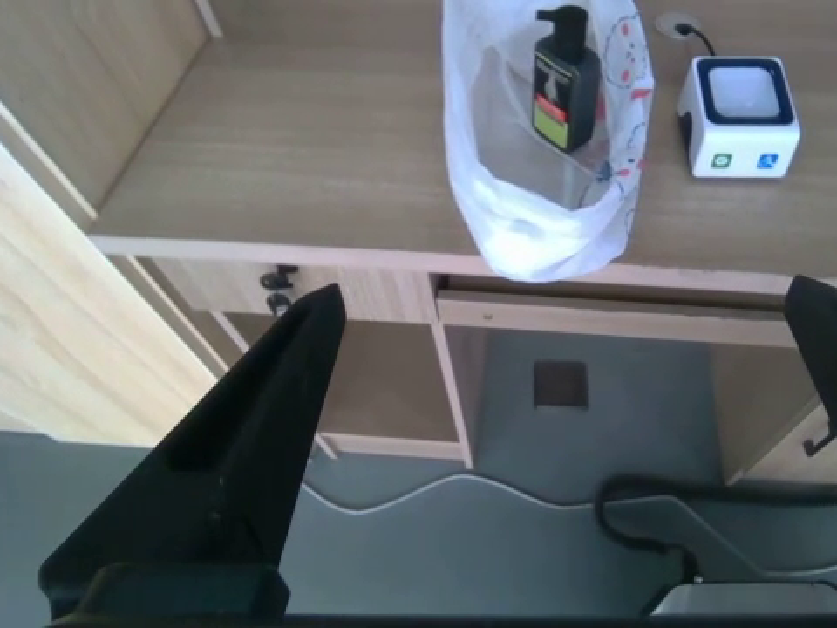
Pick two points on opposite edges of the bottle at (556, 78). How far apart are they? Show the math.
Actual size ≈ 6.2 cm
Opposite edges: (533, 78), (598, 80)
Apparent size = √((598 - 533)² + (80 - 78)²) = 65 px
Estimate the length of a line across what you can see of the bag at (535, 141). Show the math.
Actual size ≈ 17.4 cm
Opposite edges: (445, 141), (646, 141)
Apparent size = 646 - 445 = 201 px
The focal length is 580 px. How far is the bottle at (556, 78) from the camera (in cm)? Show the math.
Depth = focal length × actual size / apparent size = 580 × 6.2 / 65 = 55.3 cm
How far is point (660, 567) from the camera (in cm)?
102.1
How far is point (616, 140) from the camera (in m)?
0.516
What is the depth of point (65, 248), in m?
0.563
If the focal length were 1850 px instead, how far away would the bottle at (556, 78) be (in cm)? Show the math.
Depth = focal length × actual size / apparent size = 1850 × 6.2 / 65 = 176.5 cm
